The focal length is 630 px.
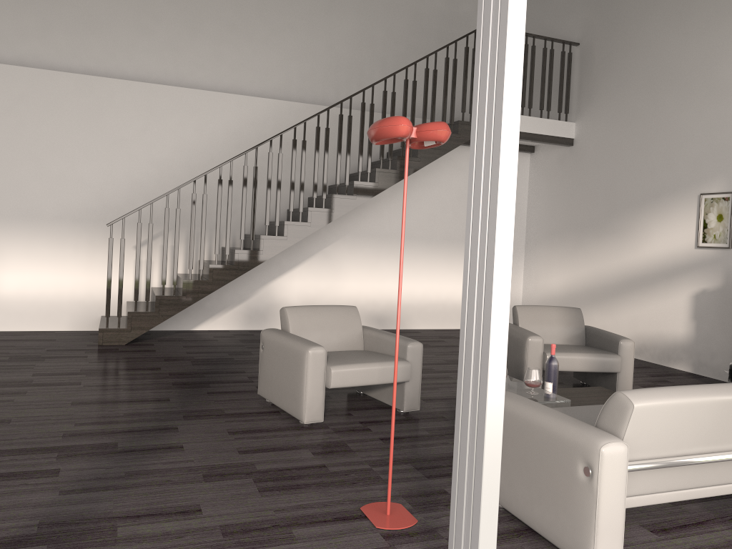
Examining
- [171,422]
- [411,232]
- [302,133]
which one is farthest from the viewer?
[411,232]

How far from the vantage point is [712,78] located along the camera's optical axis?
6.72m

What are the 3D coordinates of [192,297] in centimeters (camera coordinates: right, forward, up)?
(-191, 696, -52)

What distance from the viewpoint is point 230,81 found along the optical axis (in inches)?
354

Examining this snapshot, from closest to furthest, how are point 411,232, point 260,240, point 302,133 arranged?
1. point 260,240
2. point 302,133
3. point 411,232

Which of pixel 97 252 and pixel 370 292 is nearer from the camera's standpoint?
pixel 97 252

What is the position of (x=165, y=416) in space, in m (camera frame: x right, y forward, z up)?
(-1.35, 4.25, -1.12)

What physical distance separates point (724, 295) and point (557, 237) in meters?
2.75

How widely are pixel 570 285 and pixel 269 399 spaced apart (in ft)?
17.7

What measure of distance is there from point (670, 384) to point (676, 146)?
8.85 ft

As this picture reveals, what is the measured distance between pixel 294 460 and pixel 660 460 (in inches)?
74.6

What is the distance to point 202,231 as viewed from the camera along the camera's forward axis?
22.9 feet

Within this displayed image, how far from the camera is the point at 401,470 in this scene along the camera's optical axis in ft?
11.4

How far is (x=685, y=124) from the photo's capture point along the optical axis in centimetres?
702

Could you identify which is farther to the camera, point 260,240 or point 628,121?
point 628,121

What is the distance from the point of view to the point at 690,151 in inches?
273

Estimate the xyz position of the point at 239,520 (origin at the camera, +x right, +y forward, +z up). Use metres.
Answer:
(-0.55, 2.77, -1.19)

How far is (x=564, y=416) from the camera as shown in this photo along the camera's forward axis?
271cm

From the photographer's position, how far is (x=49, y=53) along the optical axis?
26.7 feet

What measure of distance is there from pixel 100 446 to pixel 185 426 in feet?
1.88

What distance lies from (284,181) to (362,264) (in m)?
1.56

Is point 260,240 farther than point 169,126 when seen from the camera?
No

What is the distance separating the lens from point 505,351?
1663mm
